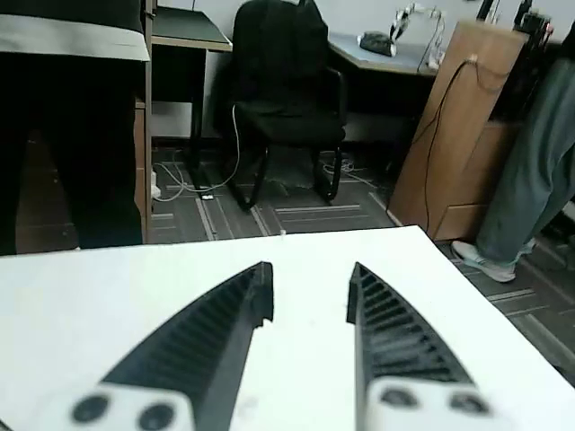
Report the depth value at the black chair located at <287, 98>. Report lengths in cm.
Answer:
186.9 centimetres
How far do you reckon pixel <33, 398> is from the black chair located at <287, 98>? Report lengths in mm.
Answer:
1699 millimetres
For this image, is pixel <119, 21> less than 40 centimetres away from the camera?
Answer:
Nope
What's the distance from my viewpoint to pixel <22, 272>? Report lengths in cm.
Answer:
42.6 centimetres
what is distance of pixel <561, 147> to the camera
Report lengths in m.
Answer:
1.419 metres
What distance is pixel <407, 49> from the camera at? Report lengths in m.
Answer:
1.996 metres
